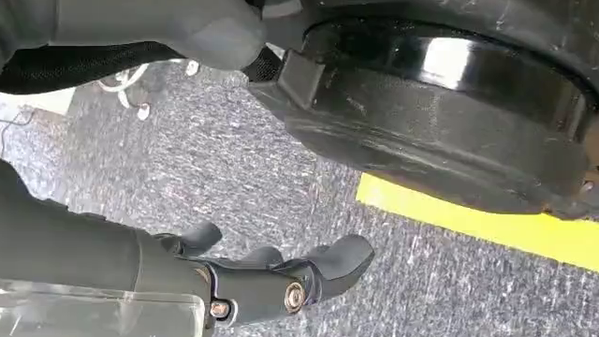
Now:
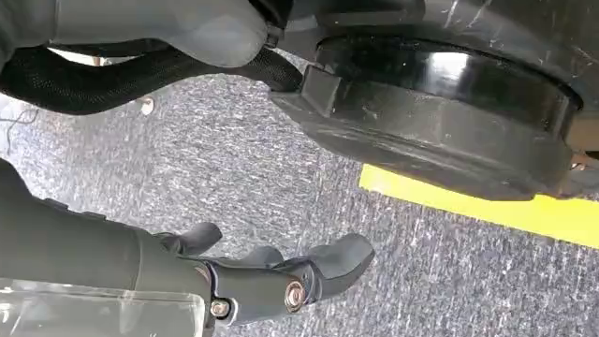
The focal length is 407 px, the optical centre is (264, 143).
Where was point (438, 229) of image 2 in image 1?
[436, 247]
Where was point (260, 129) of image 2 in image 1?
[256, 138]
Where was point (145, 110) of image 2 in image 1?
[141, 116]
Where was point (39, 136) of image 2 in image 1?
[34, 138]
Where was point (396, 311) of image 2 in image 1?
[391, 331]
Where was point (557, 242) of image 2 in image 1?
[561, 265]
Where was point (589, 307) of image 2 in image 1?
[594, 335]
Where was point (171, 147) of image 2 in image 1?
[166, 153]
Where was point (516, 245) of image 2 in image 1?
[517, 267]
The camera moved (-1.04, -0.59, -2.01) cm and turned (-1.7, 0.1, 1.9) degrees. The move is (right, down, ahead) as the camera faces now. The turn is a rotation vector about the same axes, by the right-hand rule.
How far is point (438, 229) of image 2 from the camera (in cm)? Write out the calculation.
Same point in image 1: (436, 247)
Lens distortion: small
With the camera's turn undone = (436, 247) rotated by (1.7, -0.1, -1.9) degrees = (437, 228)
Parallax in x = 437 - 438 = -1 px, too small to triangulate
Depth ≈ 66.7 cm
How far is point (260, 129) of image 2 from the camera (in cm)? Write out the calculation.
Same point in image 1: (256, 138)
Lens distortion: small
With the camera's turn undone = (256, 138) rotated by (1.7, -0.1, -1.9) degrees = (255, 126)
Parallax in x = 255 - 260 = -5 px, too small to triangulate
Depth ≈ 90.7 cm
